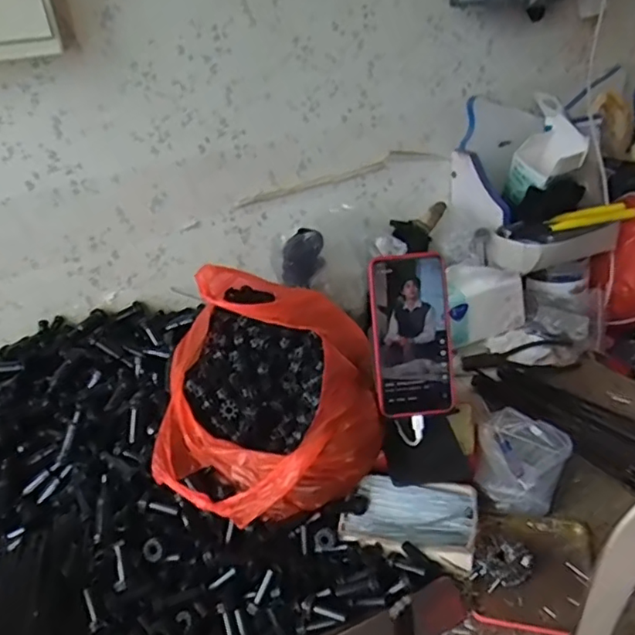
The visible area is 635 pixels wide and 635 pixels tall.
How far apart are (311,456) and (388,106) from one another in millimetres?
578

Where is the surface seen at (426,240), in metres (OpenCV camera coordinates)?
(0.175, -0.124, 0.927)

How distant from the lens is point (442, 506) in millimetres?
569

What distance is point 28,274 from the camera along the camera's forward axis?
2.494 feet

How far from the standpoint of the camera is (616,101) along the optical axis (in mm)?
1047

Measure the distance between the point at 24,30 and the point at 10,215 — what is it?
0.22 metres

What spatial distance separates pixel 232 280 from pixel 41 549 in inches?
13.54

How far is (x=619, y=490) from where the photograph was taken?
1.951ft

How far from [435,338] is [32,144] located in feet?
1.75

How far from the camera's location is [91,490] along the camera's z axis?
22.30 inches

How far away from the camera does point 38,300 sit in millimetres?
777

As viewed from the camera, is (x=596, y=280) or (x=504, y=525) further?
(x=596, y=280)

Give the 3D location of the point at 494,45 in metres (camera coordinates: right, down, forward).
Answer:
(0.284, -0.436, 0.924)

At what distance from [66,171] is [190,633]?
558 millimetres

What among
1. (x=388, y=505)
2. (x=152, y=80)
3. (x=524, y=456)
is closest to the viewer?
(x=388, y=505)

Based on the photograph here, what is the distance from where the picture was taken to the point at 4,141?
0.69 m

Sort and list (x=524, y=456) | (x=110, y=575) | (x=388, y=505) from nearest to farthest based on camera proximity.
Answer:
(x=110, y=575) → (x=388, y=505) → (x=524, y=456)

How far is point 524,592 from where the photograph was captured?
0.51 meters

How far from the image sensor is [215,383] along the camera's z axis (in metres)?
0.60

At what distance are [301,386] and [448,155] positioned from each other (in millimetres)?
549

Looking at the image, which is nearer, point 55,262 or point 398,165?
point 55,262

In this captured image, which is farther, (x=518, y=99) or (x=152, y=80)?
(x=518, y=99)

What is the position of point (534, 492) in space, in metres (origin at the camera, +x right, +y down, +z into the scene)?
(0.213, 0.172, 0.567)
